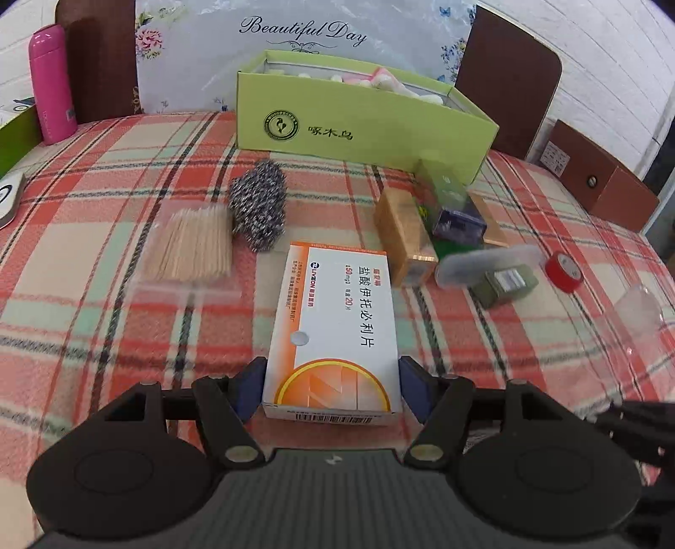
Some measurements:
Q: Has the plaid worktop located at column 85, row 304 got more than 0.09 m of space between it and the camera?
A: yes
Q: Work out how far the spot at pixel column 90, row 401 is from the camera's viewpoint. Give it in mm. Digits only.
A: 124
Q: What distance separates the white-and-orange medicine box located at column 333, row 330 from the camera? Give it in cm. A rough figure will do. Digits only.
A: 15
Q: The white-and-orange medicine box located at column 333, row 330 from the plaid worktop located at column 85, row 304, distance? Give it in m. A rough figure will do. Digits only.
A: 0.17
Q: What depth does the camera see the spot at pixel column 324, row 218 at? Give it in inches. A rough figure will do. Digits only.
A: 10
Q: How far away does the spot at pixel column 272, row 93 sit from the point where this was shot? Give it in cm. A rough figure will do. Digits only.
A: 25
